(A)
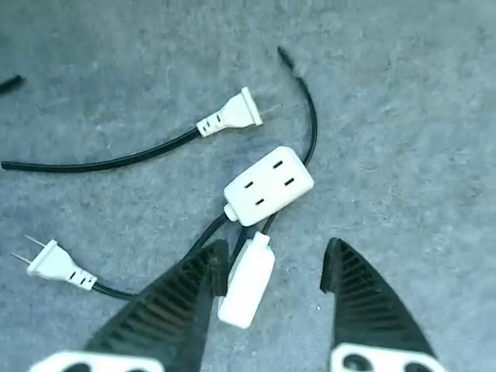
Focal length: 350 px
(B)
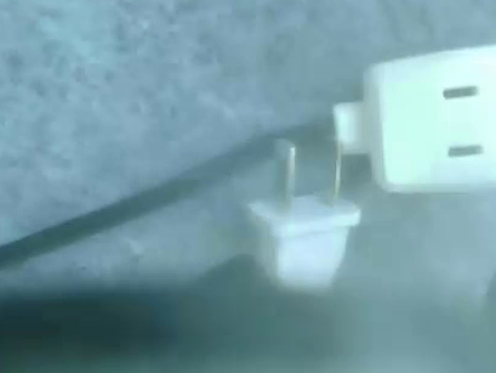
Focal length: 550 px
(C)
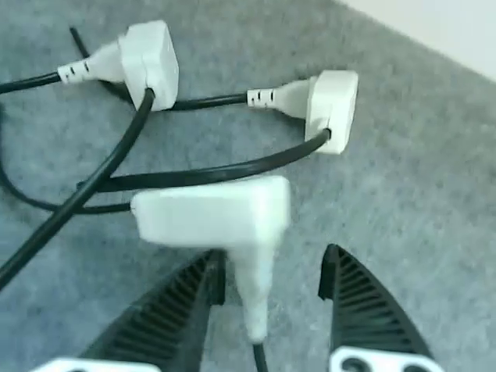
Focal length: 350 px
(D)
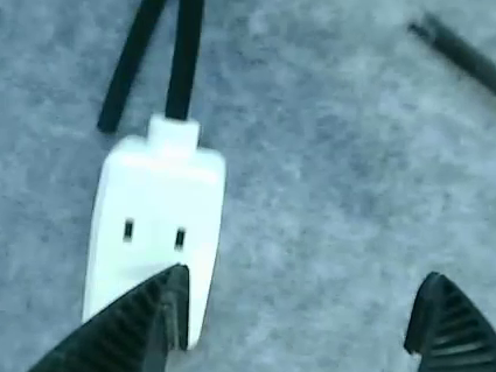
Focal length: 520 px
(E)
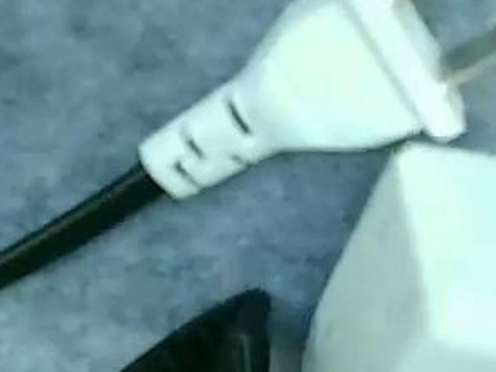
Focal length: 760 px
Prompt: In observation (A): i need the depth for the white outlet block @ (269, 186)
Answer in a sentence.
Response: From where the picture was taken, the white outlet block @ (269, 186) is about 20.2 centimetres away.

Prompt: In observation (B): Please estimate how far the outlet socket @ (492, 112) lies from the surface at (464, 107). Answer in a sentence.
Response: Measured in 3D, the distance from the outlet socket @ (492, 112) to the surface at (464, 107) is 0.6 centimetres.

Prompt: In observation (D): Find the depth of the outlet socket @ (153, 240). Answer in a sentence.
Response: In camera coordinates, the outlet socket @ (153, 240) has a depth of 12.3 centimetres.

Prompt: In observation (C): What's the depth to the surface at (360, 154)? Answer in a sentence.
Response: From the lens, the surface at (360, 154) is about 19.3 centimetres away.

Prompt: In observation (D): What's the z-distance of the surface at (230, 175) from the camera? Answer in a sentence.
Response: Measured from the camera, the surface at (230, 175) is 13.8 centimetres away.

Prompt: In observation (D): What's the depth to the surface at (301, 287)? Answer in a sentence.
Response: From the lens, the surface at (301, 287) is about 14.6 centimetres away.

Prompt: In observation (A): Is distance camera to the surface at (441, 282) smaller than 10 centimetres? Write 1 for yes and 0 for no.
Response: 0

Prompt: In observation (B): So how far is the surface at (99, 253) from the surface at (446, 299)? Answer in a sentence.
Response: The vector from the surface at (99, 253) to the surface at (446, 299) has a length of 8.4 centimetres.

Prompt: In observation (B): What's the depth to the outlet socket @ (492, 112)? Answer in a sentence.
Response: The camera depth at the outlet socket @ (492, 112) is 10.3 centimetres.

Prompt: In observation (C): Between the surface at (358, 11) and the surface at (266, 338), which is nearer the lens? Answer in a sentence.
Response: Weighing the surface at (266, 338) against the surface at (358, 11) for camera distance, the nearer is the surface at (266, 338).

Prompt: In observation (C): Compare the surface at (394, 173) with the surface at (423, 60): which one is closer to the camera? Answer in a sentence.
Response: Of the surface at (423, 60) and the surface at (394, 173), the one nearer the lens is the surface at (394, 173).

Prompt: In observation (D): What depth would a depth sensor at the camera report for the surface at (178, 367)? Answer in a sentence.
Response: Relative to the camera, the surface at (178, 367) sits at a depth of 15.2 centimetres.

